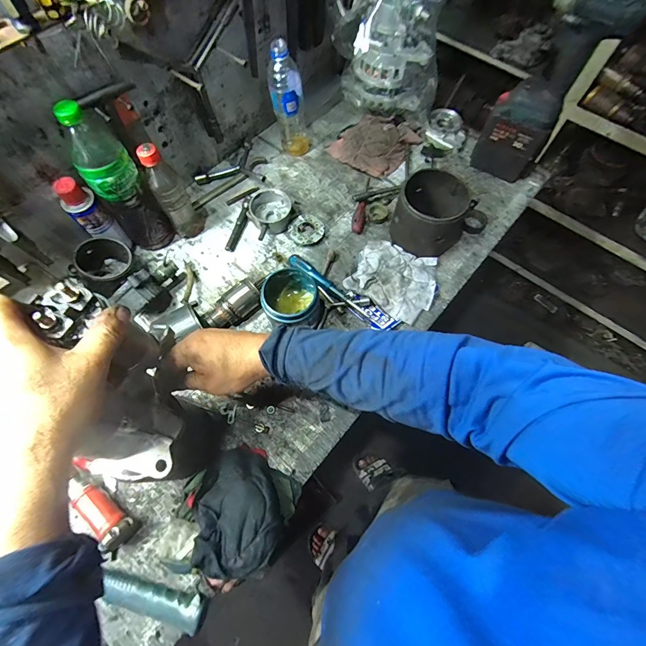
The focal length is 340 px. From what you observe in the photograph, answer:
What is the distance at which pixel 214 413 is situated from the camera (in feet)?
1.835

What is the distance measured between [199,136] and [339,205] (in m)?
0.316

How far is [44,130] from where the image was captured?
1.587ft

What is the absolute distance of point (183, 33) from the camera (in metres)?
0.546

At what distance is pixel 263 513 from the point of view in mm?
474

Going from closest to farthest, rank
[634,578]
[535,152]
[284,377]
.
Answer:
[634,578] < [284,377] < [535,152]

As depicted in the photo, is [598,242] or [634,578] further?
[598,242]

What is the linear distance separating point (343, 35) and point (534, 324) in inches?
54.74

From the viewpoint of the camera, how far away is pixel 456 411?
33.4 cm

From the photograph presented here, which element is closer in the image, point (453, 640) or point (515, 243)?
point (453, 640)

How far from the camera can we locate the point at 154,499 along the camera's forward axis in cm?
51.3

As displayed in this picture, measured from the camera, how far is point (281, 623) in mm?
1131

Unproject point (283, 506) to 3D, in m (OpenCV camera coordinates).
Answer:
(-0.059, 0.272, 0.509)

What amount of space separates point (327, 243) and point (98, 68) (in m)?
0.434

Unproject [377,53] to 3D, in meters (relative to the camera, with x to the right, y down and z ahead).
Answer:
(0.108, -0.534, 0.681)

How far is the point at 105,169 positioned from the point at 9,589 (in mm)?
512

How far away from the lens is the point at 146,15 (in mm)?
472

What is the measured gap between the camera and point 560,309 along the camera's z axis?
1.543 meters

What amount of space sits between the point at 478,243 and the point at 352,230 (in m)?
0.259

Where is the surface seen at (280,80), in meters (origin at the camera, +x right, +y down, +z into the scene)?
(-0.080, -0.450, 0.637)

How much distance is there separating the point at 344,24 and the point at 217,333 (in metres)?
0.701

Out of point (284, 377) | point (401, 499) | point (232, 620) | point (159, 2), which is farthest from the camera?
point (232, 620)

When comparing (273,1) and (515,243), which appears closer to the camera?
(273,1)
